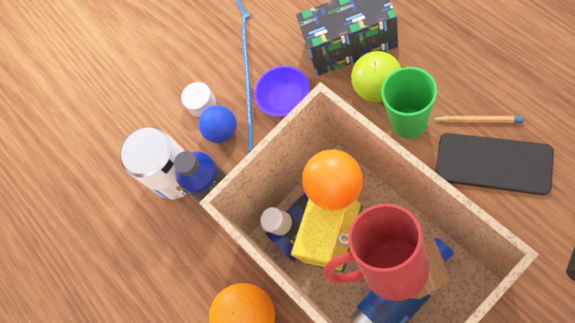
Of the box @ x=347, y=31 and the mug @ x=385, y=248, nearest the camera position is the mug.
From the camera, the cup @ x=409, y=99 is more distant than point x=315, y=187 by 16.3 centimetres.
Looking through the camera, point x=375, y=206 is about 56.4 centimetres away.
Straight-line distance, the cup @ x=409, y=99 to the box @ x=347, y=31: 12.8 centimetres.
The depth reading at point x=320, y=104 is 68.0 centimetres.
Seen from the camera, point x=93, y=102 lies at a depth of 92.9 centimetres.
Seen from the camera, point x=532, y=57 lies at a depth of 79.5 centimetres.
